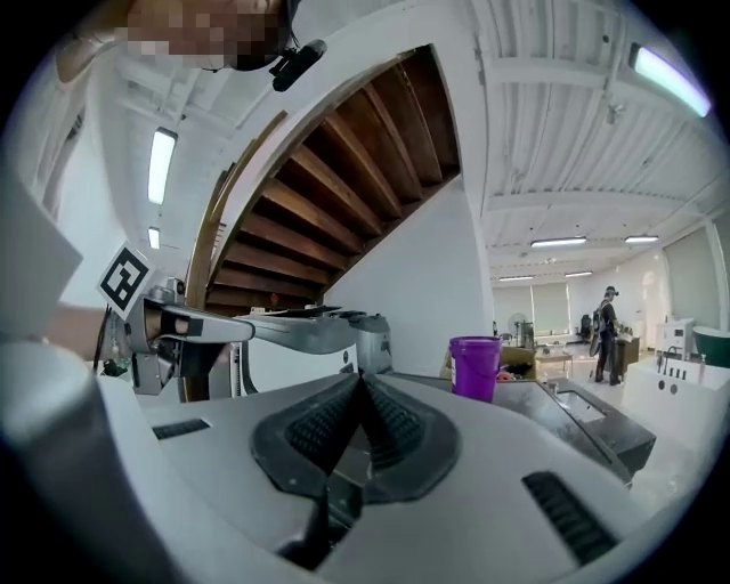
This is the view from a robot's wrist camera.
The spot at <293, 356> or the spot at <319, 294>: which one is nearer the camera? The spot at <293, 356>
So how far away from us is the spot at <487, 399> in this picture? 1.3 ft
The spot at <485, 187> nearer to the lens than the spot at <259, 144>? No
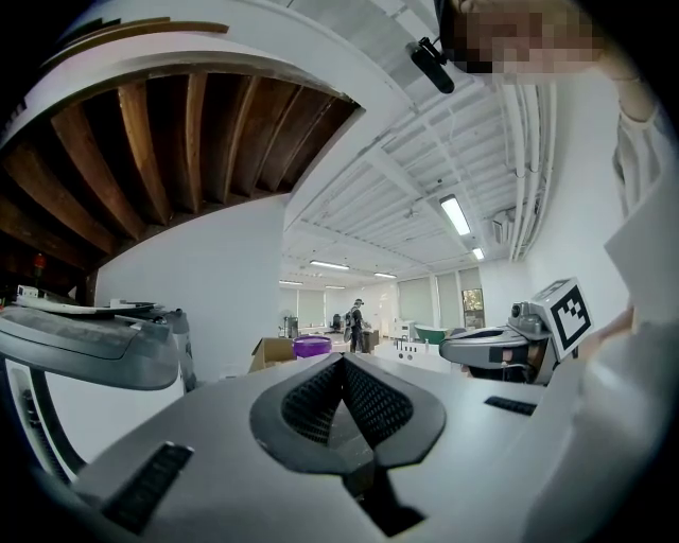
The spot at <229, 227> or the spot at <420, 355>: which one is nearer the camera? The spot at <229, 227>
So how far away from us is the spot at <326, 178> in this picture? 4.7 ft
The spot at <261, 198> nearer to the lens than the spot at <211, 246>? No
